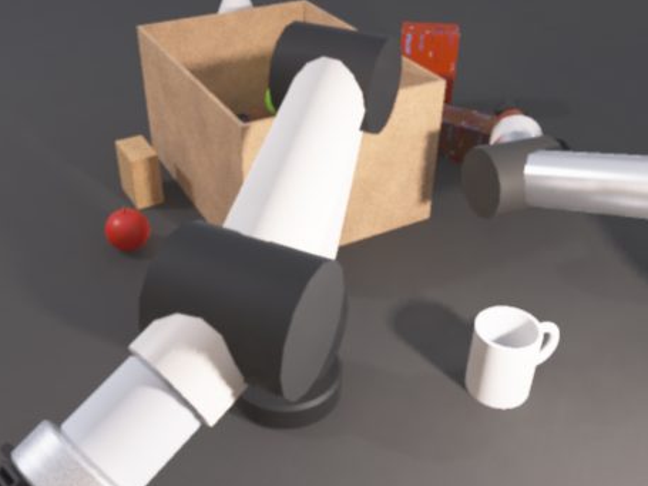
Work out whether the mug seen at (504, 366) or the box seen at (140, 171) is the more distant one. -> I think the box.
Say which is more distant from the camera: the spot at (151, 91) or the spot at (299, 419). -> My answer is the spot at (151, 91).
What's the range from the camera to the spot at (161, 160)? -> About 123.0 centimetres.
How far is the spot at (328, 325) from me, looking through this camera? -> The camera is 48.8 centimetres from the spot at (328, 325).
At what distance from the camera does the spot at (279, 19) appear? -> Estimated at 125.0 centimetres.
Next, the distance between the box seen at (140, 171) and the mug seen at (504, 366). -> 60.6 centimetres or so.
distance camera the spot at (359, 106) -> Roughly 65.2 centimetres.
How far away does the spot at (328, 278) sit from the point where this was shot? -> I'd say 46.2 centimetres.
